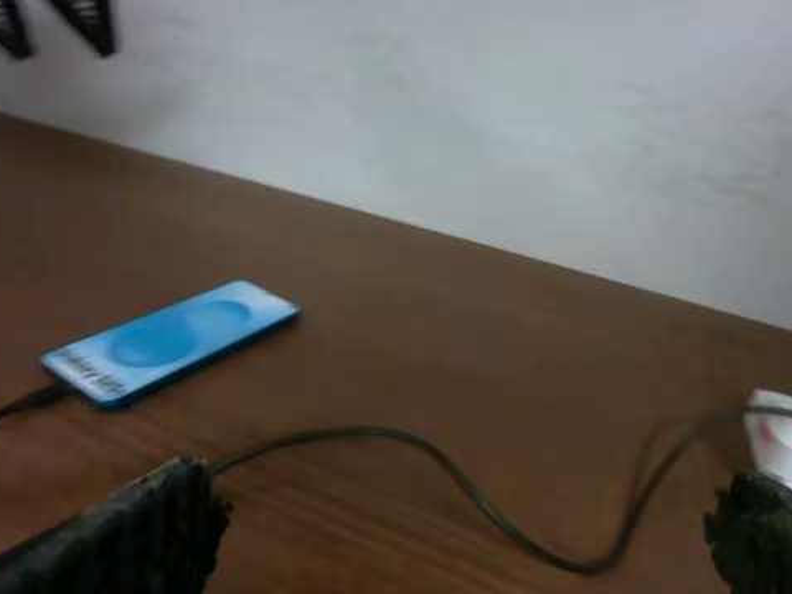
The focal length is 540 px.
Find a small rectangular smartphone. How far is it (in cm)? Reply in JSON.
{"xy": [119, 363], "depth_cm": 34.3}
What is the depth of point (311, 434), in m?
0.330
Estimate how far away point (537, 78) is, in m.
0.555
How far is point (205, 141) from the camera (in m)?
0.690
